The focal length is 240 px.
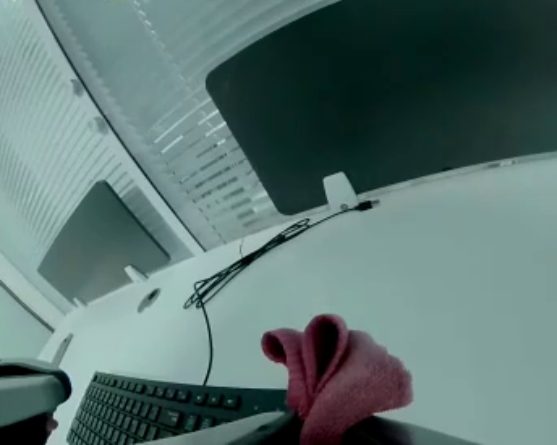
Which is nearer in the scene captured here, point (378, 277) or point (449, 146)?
point (378, 277)

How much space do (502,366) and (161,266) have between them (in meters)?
0.646

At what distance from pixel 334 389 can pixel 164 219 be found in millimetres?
536

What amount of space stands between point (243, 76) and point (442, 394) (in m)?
0.388

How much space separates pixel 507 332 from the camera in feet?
0.351

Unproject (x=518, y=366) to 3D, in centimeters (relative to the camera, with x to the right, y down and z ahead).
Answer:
(14.4, 7.7, 8.6)

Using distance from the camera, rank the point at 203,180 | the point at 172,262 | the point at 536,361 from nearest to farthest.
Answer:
the point at 536,361 < the point at 203,180 < the point at 172,262

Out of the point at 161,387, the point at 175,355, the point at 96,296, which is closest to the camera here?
the point at 161,387

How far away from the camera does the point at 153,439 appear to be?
0.509ft

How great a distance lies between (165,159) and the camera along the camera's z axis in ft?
1.531

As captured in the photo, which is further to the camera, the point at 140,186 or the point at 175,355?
the point at 140,186

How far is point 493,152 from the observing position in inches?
10.31

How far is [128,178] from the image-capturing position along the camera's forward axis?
0.517 metres

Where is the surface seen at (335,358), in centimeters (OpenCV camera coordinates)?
(2.3, 5.5, 8.8)

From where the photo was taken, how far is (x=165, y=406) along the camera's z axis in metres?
0.182

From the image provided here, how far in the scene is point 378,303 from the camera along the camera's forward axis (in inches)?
7.42

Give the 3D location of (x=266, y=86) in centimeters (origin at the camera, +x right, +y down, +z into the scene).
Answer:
(-1.9, -17.6, 31.6)

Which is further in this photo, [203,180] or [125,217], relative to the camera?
[125,217]

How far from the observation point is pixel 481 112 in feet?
0.806

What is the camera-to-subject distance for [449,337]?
0.424 feet

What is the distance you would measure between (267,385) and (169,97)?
451mm

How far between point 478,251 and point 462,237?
0.027 m

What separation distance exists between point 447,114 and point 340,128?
0.136 m
